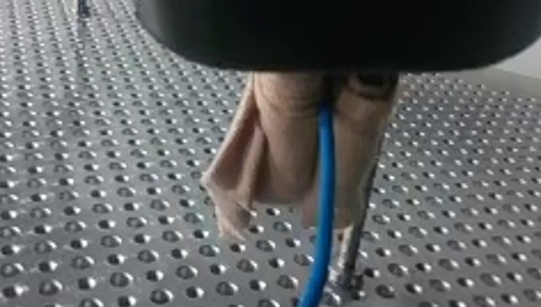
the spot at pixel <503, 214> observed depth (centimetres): 39
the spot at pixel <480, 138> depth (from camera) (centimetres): 48
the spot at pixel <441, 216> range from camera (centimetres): 38
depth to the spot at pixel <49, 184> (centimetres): 35
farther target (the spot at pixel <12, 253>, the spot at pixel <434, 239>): spot at pixel <434, 239>
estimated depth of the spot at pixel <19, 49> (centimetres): 52
